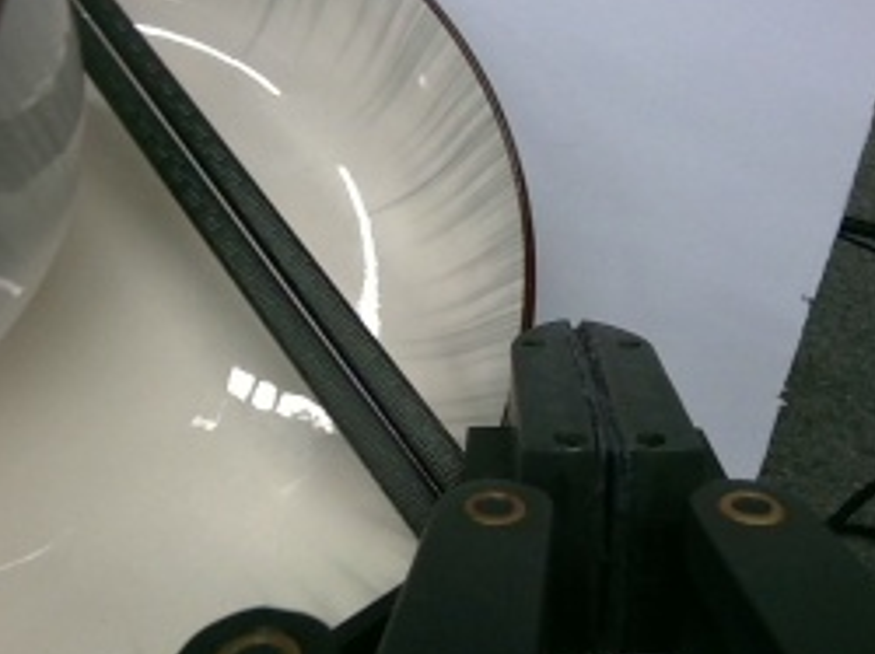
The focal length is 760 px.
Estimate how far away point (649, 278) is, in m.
0.155
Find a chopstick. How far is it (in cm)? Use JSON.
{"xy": [411, 452], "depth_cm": 9.8}
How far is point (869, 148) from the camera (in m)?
0.954
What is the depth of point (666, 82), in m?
0.172
